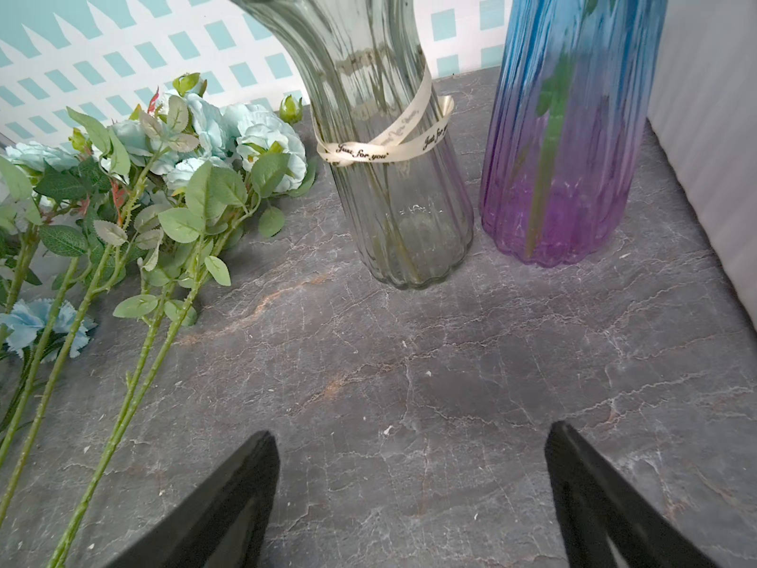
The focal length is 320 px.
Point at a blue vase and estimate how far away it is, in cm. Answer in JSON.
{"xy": [578, 62], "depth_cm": 15.2}
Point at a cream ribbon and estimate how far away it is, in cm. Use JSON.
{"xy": [386, 148], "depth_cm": 17.1}
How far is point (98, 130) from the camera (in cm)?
32.2
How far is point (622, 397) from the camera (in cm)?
20.9
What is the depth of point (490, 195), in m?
0.242
